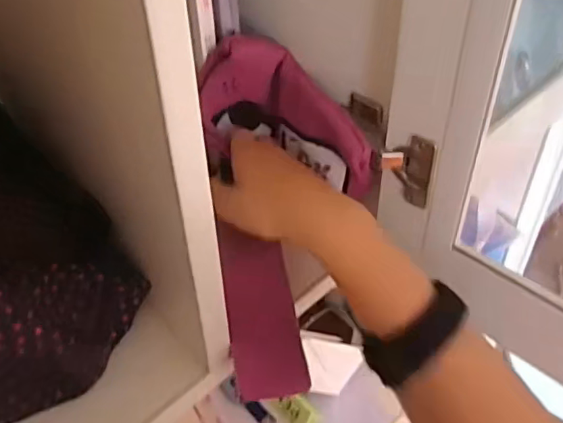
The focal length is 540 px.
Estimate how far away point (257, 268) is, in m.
0.380
